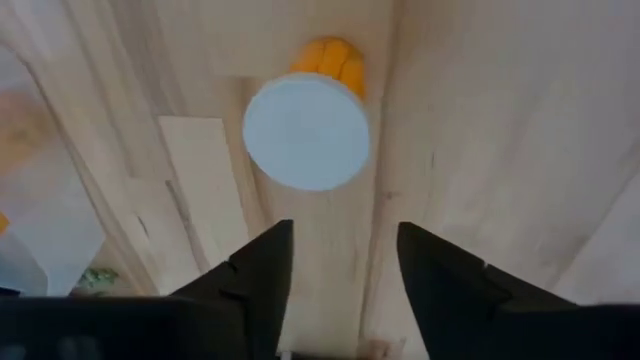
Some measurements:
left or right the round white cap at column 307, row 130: left
